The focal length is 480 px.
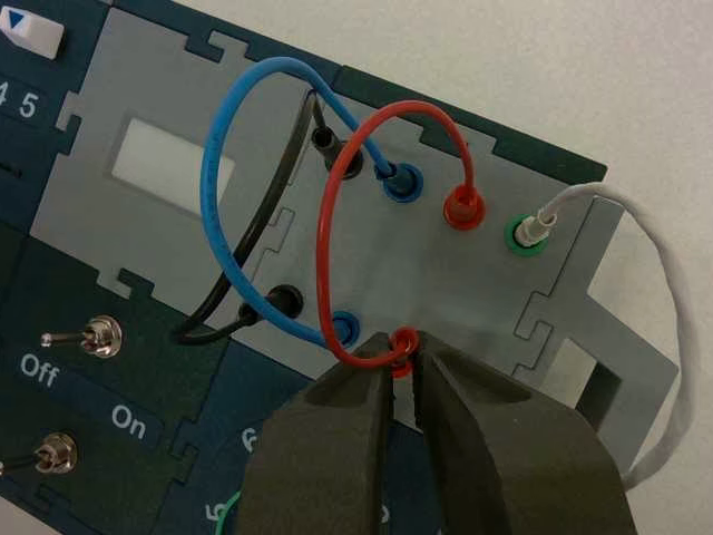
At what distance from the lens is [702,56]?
0.221m

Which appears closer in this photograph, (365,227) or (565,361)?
(365,227)

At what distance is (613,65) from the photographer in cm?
23.0

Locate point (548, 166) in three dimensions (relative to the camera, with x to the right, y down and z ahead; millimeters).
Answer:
(65, -34, 156)

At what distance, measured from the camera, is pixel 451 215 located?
0.157 meters

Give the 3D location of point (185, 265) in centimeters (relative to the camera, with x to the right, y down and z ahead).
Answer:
(-6.6, -0.1, 18.6)

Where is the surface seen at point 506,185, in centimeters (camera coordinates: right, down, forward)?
(5.1, -2.8, 15.9)

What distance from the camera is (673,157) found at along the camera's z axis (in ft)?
0.737

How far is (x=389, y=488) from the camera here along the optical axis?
0.170 metres

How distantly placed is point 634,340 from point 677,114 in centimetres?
13.9

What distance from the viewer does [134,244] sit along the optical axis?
19.1cm

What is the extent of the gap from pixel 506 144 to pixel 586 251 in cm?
4.5

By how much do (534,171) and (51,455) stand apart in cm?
21.5

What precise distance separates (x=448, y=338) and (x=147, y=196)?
0.421 feet

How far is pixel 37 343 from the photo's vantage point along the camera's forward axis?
20.1 centimetres

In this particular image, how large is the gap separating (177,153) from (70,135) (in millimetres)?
48

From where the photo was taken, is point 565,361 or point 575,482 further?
point 565,361

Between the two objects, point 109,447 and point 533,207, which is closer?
point 533,207

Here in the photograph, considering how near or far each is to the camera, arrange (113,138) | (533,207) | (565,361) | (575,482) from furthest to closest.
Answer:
(565,361) > (113,138) > (533,207) > (575,482)

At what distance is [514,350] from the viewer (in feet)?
0.523

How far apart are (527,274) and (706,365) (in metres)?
0.138

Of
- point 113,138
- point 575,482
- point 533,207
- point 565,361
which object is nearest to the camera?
point 575,482

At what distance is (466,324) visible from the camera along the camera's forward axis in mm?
163
